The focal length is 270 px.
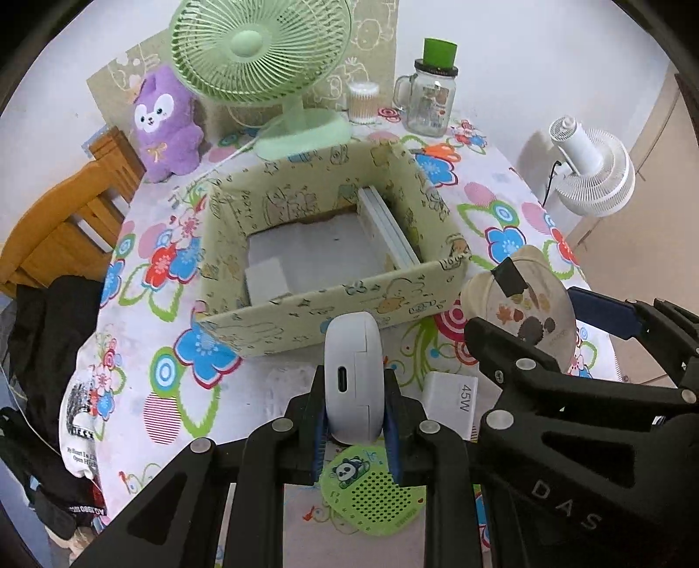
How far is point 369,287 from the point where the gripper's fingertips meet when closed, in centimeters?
5.9

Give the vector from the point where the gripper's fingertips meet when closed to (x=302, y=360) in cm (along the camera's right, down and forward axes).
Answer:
(-4.7, 1.7, 11.4)

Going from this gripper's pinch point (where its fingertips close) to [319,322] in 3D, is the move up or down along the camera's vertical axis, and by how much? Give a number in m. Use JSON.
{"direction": "up", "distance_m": 0.022}

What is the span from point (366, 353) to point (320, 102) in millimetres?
544

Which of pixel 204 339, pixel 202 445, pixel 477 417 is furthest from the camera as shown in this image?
pixel 204 339

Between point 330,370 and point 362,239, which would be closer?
point 330,370

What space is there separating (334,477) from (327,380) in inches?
6.24

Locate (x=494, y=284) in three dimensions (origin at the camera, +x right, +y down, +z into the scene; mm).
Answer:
(70, -10, 119)

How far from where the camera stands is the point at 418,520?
0.179m

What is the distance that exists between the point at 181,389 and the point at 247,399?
81 mm

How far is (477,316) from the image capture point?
11.6 centimetres

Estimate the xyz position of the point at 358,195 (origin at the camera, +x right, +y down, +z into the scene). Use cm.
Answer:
(0.7, -11.4, 26.3)

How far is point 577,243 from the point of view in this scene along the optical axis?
966mm

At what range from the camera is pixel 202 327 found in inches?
6.48

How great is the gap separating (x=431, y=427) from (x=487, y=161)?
0.464 metres

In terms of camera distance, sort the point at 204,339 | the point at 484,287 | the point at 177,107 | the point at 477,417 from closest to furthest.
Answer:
1. the point at 484,287
2. the point at 477,417
3. the point at 204,339
4. the point at 177,107

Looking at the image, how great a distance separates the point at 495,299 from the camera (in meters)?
0.118

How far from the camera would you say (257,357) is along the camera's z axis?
245mm

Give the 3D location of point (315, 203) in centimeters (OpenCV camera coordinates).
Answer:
(-4.0, -11.0, 27.4)

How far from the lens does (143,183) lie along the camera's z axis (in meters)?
0.384

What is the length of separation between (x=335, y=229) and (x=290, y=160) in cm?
9.9

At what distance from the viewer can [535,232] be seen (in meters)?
0.309

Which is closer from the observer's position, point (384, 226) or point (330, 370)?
point (330, 370)

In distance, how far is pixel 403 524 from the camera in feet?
0.566

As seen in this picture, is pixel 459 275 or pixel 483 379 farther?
pixel 483 379

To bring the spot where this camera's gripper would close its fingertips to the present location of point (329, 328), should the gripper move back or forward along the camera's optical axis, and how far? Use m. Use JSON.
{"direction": "back", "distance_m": 0.032}

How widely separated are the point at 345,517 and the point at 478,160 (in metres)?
0.521
